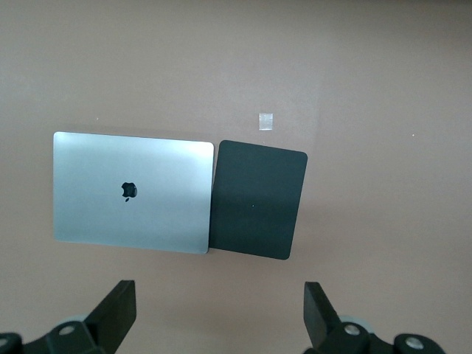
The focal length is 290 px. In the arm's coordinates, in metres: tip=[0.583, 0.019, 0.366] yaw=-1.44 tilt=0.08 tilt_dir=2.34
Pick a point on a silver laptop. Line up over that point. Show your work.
Silver laptop: pixel (128, 191)
Spot straight below the gripper: (245, 186)
Offset right in the image ≈ -0.218 m
Offset up in the image ≈ -0.005 m
Image right, in the arm's axes = (cos(yaw), sin(yaw)) = (cos(-1.44), sin(-1.44)) = (0.130, -0.991)
Image up, in the arm's axes = (-sin(yaw), cos(yaw)) = (0.991, 0.130)
Move = offset right · image right + offset up · image up = -0.218 · (0.130, -0.991) + (-0.005) · (0.991, 0.130) = (-0.033, 0.215) m
Target = tip + move = (0.583, 0.019) + (-0.033, 0.215) = (0.550, 0.234) m
Length of the move = √((-0.033)² + 0.215²) = 0.218 m
Lined up before the move (within 0.02 m)? 0.218 ≥ 0.02, so no
